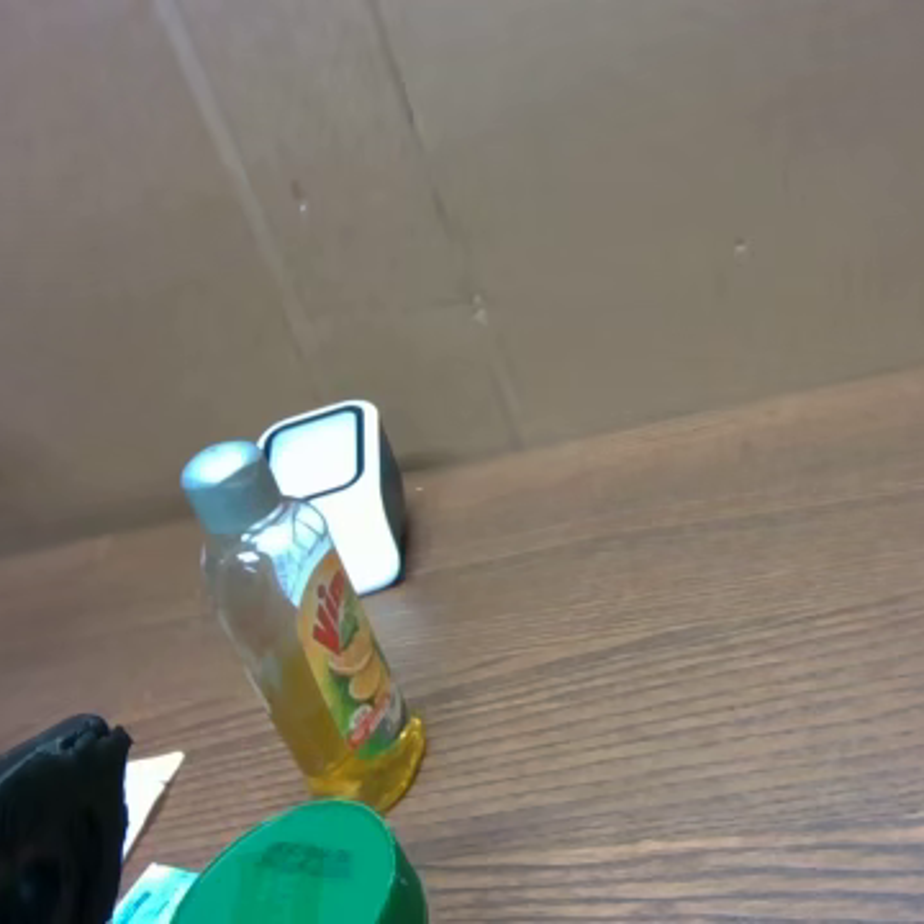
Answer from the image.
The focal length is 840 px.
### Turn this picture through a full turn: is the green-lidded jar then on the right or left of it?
left

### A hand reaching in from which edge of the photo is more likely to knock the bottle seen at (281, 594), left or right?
left

